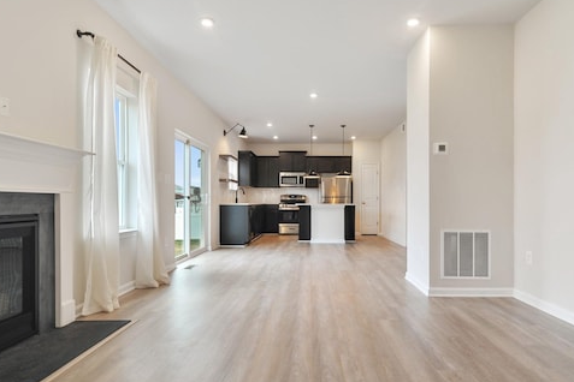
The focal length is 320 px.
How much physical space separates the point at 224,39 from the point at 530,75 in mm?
3133

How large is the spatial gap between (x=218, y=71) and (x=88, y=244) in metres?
2.84

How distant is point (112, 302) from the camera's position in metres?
2.96

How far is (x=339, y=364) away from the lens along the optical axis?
1.87 metres

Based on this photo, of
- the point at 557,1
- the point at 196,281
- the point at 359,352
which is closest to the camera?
the point at 359,352

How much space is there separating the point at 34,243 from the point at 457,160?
12.2 ft

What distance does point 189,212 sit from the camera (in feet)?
18.9

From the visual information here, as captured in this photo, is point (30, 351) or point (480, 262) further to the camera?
point (480, 262)

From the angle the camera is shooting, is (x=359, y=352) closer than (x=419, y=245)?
Yes

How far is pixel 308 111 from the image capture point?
255 inches

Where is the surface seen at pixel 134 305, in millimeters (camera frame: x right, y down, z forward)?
(-1418, 1081, 3117)

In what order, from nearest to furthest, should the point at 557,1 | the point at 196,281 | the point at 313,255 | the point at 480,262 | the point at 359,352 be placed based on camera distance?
the point at 359,352 → the point at 557,1 → the point at 480,262 → the point at 196,281 → the point at 313,255

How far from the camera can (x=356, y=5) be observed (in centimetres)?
297

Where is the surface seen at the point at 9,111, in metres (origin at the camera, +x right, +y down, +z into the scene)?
(-1.80, -0.52, 2.26)

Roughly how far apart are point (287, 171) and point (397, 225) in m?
3.53

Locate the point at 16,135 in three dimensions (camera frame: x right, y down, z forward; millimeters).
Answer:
(-1721, -354, 2214)

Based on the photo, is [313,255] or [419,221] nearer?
[419,221]

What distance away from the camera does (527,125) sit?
9.77 feet

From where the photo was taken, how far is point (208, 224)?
6.64 metres

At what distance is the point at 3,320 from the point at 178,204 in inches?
127

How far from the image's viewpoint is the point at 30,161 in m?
2.32

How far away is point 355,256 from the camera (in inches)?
225

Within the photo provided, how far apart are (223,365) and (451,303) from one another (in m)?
2.24
